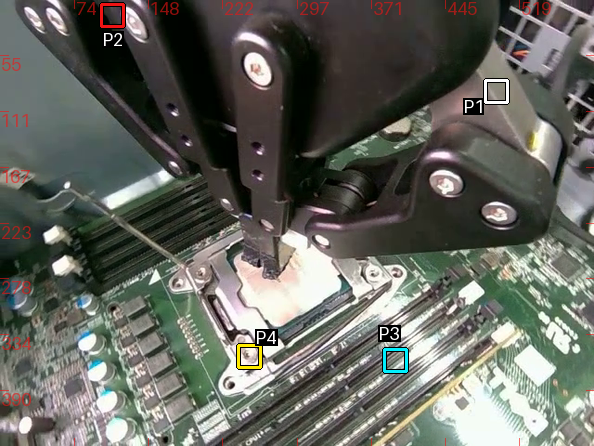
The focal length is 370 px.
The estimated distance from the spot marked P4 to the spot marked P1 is 137mm.
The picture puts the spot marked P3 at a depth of 159mm.
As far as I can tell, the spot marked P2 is 66mm from the camera.
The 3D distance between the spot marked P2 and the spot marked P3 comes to 154mm.
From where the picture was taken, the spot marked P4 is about 160mm away.
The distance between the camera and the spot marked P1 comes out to 64mm.
